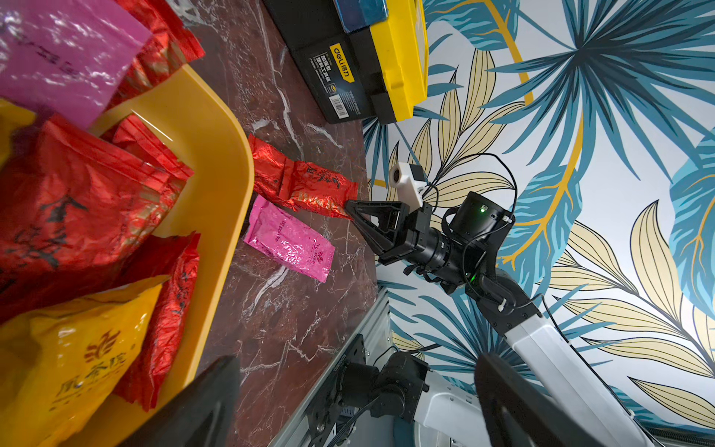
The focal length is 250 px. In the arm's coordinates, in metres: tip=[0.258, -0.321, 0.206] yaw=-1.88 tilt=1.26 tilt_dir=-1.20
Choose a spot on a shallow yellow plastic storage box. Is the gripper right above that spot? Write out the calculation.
Shallow yellow plastic storage box: pixel (182, 110)
Spot straight below the gripper: (149, 333)
Offset right in the image ≈ 0.016 m
Offset up in the image ≈ 0.145 m
Image right, in the arm's axes = (cos(yaw), sin(yaw)) = (cos(-1.88), sin(-1.88)) = (-0.304, -0.953)
Image up, in the arm's axes = (-sin(yaw), cos(yaw)) = (0.953, -0.304)
Move = offset right * image right + offset up * image up = 0.016 * (-0.304, -0.953) + 0.145 * (0.953, -0.304) = (0.133, -0.059) m
New position = tip + move = (0.258, -0.321) + (0.133, -0.059) = (0.391, -0.380) m
Length of the move = sqrt(0.133^2 + (-0.059)^2) = 0.145 m
Lined up (within 0.02 m)? 0.145 >= 0.02, so no
